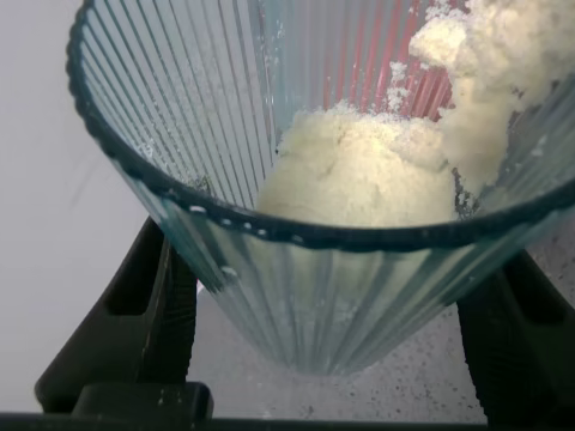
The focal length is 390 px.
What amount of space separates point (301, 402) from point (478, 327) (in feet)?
1.163

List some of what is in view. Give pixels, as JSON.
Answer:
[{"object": "cup", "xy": [319, 275]}]

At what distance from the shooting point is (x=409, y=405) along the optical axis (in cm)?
31.0

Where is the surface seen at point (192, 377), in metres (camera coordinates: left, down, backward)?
(0.147, 0.250, -0.595)

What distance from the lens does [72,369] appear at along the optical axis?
2.66 inches

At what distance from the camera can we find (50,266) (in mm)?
516

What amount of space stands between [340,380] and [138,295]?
33.0 centimetres

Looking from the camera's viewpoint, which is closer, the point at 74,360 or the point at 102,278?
the point at 74,360

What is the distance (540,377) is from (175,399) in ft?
0.210

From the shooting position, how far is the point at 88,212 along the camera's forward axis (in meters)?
0.483

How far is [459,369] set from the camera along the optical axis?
28.6 cm

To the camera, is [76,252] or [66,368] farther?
[76,252]

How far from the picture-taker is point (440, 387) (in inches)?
11.57

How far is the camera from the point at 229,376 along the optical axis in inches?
20.47

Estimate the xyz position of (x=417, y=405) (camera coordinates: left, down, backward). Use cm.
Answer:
(-10.3, 15.0, -30.4)

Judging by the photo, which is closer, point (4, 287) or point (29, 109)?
point (29, 109)

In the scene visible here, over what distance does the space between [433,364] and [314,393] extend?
140mm

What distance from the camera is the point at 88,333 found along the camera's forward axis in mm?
73
